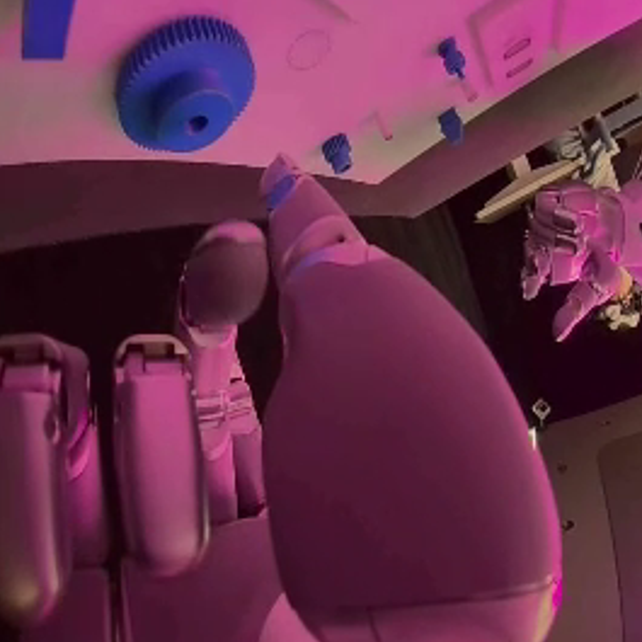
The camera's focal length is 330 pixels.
Prompt: In this picture, how far from the camera is the point at 439,173 (mm)? Answer in JSON.
Response: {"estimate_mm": 478}

Prompt: In this picture, how far from the camera is the point at 403,66 (mm)? Answer in JSON.
Response: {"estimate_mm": 185}

Prompt: In this picture, how far from the camera is the point at 476,52 (mm)? Answer in JSON.
Response: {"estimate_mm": 193}

Prompt: In this picture, how far from the camera is the point at 422,93 (mm)? Answer in JSON.
Response: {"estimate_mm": 227}

Prompt: In this picture, how far from the camera is the point at 127,39 (mm)? Answer in JSON.
Response: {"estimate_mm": 88}

Prompt: In this picture, how far from the camera is the point at 102,90 (mm)? Answer in JSON.
Response: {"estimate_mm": 101}

Prompt: Range to the point at 39,134 (mm)? Answer in JSON.
Response: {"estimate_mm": 96}

